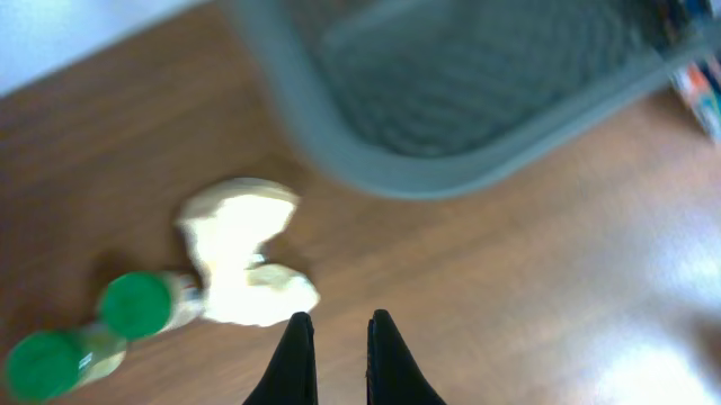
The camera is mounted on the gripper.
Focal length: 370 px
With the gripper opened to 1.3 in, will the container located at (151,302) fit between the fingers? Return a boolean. False
